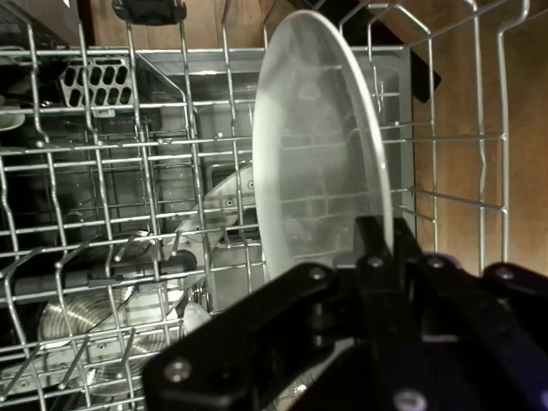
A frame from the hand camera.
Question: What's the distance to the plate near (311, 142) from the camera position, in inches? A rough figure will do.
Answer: The plate near (311, 142) sits about 9 inches away.

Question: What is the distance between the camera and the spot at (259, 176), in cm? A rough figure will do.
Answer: Its depth is about 30 centimetres.

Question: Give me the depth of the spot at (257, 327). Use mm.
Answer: Depth: 98 millimetres.

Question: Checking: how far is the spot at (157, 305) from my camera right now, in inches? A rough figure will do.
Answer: Approximately 18 inches.

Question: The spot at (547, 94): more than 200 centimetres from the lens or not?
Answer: nope

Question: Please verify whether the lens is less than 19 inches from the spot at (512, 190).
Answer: nope

